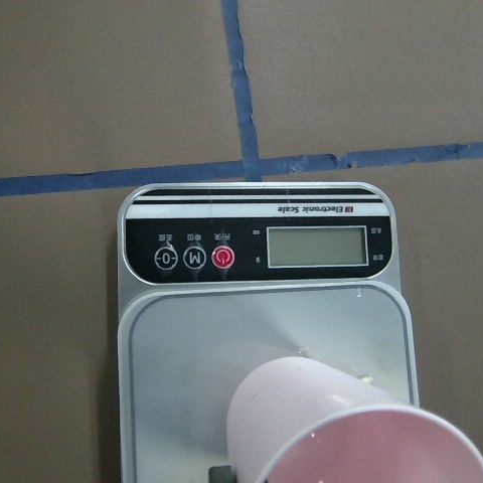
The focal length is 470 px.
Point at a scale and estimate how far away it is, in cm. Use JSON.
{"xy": [243, 276], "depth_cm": 24.0}
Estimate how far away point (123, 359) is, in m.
0.216
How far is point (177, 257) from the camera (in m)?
0.237
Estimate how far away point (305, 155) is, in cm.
27.3
